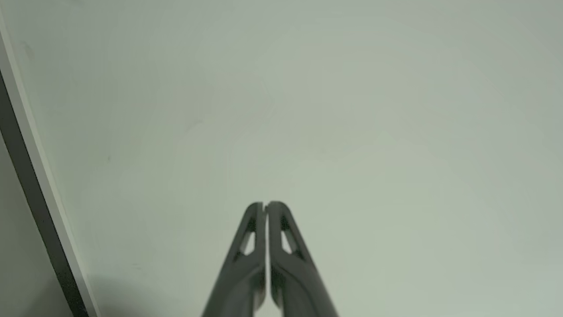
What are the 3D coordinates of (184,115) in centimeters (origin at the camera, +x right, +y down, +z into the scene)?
(-17.8, -7.9, 58.9)

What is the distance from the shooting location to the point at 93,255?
713 millimetres

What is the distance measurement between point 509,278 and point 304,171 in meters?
0.578

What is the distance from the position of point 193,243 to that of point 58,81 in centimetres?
41.7

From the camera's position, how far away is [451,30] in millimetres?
552

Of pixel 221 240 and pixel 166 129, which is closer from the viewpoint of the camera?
pixel 166 129

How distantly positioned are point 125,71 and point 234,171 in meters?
0.265

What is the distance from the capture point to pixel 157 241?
0.701 meters

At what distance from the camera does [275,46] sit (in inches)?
21.69

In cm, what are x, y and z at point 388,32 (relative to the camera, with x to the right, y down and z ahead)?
(17.3, -20.4, 55.1)

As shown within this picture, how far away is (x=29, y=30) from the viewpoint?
1.698 ft

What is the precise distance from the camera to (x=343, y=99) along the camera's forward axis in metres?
0.592

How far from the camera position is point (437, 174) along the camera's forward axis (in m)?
0.658

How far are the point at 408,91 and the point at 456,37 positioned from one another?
0.357 feet

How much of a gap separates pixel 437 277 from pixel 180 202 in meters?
0.628

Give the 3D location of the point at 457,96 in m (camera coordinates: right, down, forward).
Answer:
(0.310, -0.108, 0.596)

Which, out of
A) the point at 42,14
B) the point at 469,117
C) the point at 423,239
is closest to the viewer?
the point at 42,14

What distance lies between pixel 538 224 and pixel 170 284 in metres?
0.846

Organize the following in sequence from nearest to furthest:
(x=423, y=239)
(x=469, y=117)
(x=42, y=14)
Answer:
(x=42, y=14)
(x=469, y=117)
(x=423, y=239)

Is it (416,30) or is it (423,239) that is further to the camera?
(423,239)

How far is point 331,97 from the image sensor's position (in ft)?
1.935

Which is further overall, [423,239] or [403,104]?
[423,239]

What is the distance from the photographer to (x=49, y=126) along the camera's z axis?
586 mm
